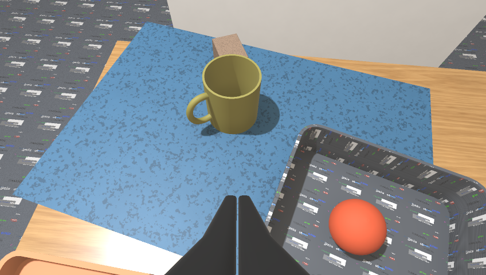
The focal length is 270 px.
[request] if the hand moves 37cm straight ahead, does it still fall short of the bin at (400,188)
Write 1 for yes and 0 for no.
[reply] 0
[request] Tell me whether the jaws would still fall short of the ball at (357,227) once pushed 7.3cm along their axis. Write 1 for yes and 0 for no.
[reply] 1
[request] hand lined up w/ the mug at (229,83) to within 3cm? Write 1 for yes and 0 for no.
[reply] 0
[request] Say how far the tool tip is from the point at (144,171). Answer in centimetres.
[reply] 29.1
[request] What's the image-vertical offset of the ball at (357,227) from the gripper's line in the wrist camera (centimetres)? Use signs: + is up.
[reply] -10.0
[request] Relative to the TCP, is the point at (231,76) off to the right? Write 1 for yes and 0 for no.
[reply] 0
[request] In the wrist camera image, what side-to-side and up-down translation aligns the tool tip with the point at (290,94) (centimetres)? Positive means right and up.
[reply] 9.5, 2.8
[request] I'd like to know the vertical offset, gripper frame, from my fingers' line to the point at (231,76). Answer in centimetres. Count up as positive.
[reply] 6.1
